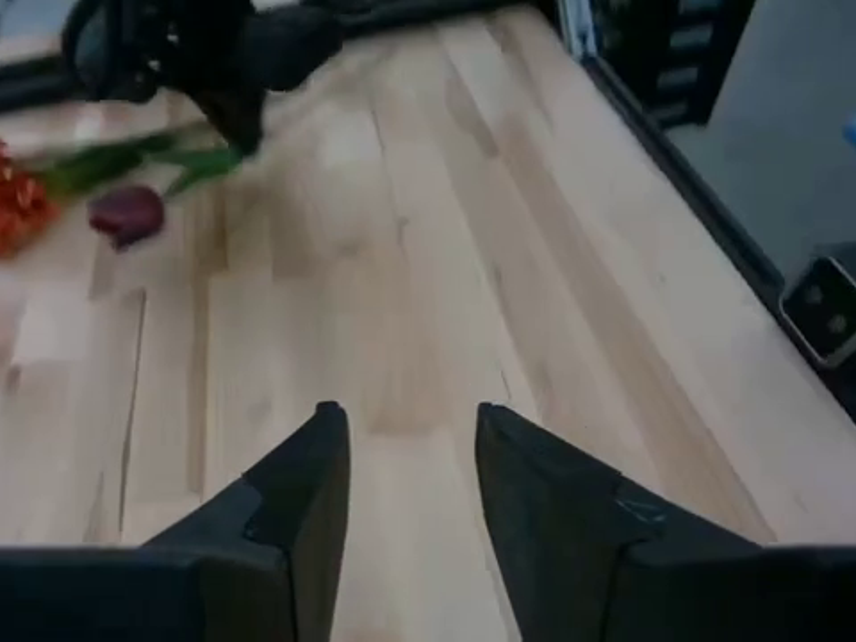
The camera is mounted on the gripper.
Q1. To grasp the bloom at 125,213, what opening width is needed? Give it in centimetres. Round it. Spell it out.
A1. five centimetres

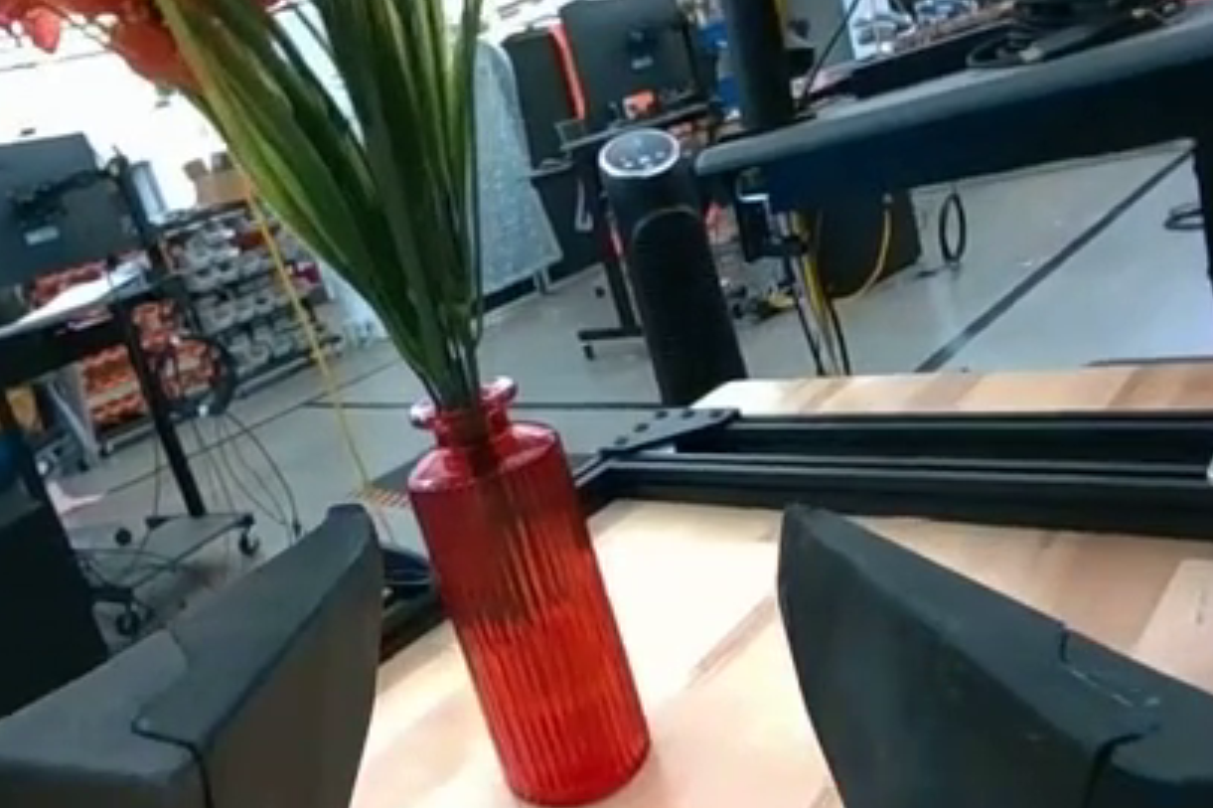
Q2. To grasp the red vase at 526,615, what opening width is needed? Give it in centimetres. Round it. Spell it out.
A2. five centimetres

